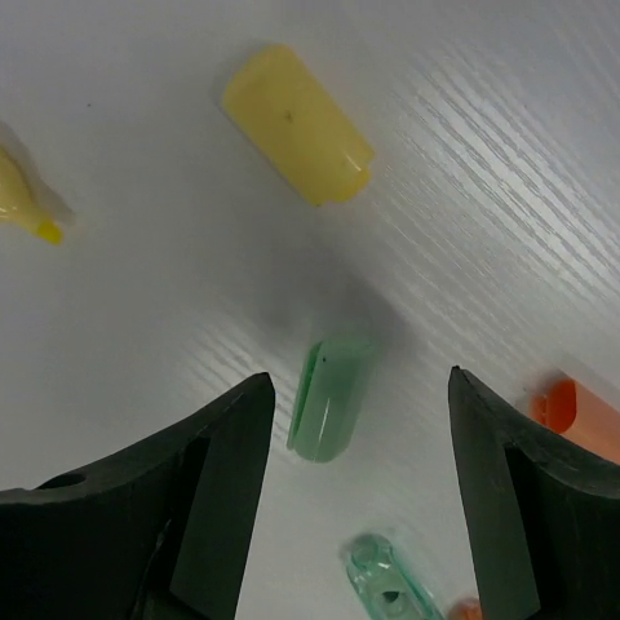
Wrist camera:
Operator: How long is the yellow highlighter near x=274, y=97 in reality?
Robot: 4.5 cm
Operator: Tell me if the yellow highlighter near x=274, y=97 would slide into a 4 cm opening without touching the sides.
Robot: yes
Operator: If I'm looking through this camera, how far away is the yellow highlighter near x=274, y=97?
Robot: 13.1 cm
